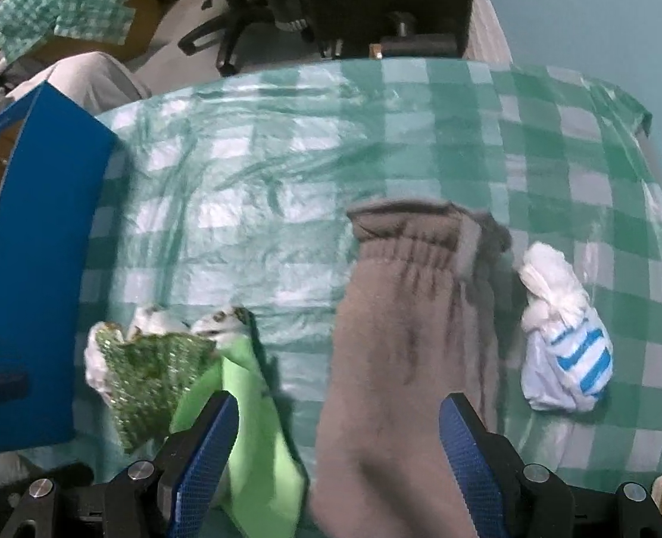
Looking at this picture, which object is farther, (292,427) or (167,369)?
(292,427)

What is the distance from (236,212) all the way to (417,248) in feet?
0.467

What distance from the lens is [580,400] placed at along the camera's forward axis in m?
0.145

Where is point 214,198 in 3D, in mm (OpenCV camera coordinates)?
(-88, -54, 264)

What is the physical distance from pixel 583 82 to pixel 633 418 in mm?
262

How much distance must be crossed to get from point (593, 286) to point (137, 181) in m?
0.362

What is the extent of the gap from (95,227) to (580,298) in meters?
0.374

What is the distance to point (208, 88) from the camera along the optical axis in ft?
0.968

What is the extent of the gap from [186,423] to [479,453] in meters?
0.160

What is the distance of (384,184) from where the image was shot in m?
0.238

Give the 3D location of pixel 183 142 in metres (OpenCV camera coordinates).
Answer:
(-0.127, -0.112, 0.286)

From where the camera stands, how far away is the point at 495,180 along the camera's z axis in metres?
0.223

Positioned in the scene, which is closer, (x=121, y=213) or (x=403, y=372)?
(x=403, y=372)

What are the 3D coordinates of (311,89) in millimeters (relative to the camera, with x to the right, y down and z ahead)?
(-16, -145, 271)

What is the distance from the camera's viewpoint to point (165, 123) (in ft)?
0.975

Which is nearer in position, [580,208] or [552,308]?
[552,308]

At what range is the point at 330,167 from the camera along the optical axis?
24.9 cm

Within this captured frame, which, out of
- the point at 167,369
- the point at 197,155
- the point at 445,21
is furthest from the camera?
the point at 445,21

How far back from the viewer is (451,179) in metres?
0.229

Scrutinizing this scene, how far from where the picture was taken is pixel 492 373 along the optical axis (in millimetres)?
170

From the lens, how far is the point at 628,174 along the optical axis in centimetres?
20.1

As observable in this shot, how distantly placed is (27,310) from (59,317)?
0.038 meters

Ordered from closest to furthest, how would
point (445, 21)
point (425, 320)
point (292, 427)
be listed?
point (425, 320)
point (292, 427)
point (445, 21)
